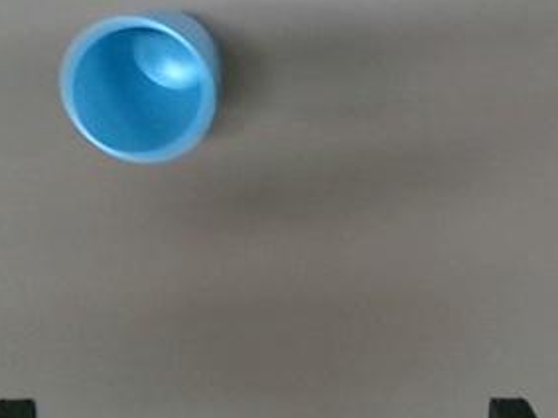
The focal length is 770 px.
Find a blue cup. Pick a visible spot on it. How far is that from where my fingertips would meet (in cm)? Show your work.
Where the fingertips would meet: at (265, 415), depth ≈ 16.4 cm
Blue cup: at (139, 77), depth ≈ 49.1 cm
Ahead = object depth − fingertip depth = 49.1 − 16.4 = 32.7 cm
Right of the fingertips ≈ -10.2 cm
Down from the fingertips ≈ -9.4 cm
Distance = √(ahead² + right² + down²) = √(32.7² + (-10.2)² + (-9.4)²) = 35.5 cm
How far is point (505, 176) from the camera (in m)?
0.534
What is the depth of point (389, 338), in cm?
58.0
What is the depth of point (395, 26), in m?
0.499
